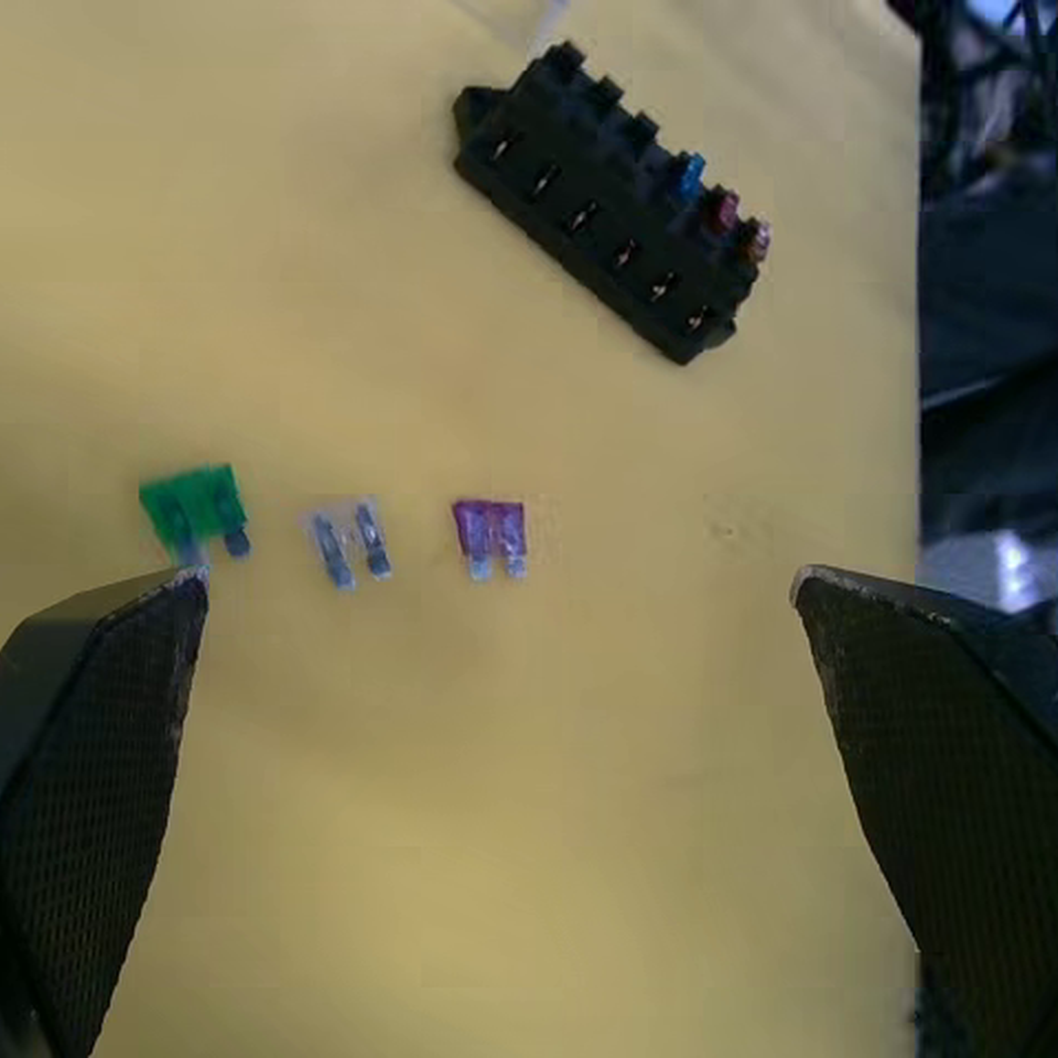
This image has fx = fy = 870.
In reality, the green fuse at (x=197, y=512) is 0.017 metres wide.
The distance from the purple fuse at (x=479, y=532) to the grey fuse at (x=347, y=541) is 0.032 metres.
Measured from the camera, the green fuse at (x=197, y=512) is 0.165 metres away.
